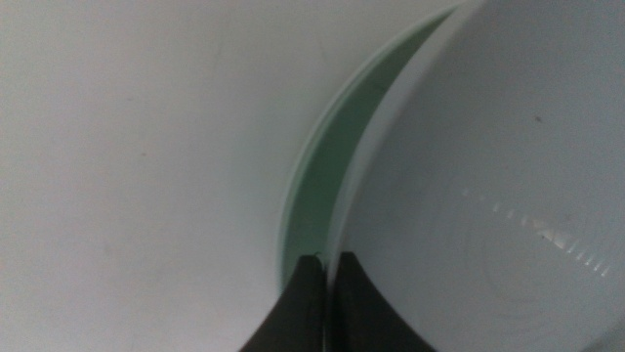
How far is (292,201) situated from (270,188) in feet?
0.035

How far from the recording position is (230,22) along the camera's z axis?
0.496ft

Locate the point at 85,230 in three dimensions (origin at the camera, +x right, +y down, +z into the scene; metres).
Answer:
(-0.081, 0.018, 0.154)

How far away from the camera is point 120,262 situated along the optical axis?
0.529ft

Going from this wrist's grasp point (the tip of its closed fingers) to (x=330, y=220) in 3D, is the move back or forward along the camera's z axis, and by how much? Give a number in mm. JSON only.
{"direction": "forward", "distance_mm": 60}

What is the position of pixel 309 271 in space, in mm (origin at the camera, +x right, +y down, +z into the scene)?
(-2, 22, 105)

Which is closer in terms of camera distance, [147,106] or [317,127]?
[147,106]

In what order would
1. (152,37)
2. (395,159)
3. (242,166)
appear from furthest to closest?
(242,166), (152,37), (395,159)

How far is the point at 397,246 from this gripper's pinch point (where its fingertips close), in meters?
0.027

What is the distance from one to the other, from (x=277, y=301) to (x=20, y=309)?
4.56 inches

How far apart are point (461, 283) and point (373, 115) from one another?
0.217 feet

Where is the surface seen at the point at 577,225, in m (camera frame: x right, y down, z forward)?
(0.088, 0.016, 0.150)

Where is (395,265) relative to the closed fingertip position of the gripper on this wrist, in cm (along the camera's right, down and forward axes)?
(2.0, -0.2, 1.7)

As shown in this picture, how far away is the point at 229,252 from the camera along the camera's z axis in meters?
0.173

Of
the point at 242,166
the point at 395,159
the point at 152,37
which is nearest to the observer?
the point at 395,159

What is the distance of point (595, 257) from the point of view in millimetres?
160

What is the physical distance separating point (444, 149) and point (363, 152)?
29 mm

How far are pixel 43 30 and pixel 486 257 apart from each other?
156 millimetres

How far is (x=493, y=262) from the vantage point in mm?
147

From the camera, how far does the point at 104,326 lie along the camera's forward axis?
16.6 centimetres

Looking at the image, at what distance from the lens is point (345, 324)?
0.287 ft

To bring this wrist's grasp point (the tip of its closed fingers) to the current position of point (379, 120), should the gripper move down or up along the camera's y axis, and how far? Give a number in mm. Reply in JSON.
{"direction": "up", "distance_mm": 48}

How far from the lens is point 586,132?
136 mm

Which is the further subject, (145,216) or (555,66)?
(145,216)

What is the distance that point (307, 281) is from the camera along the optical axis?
100 mm
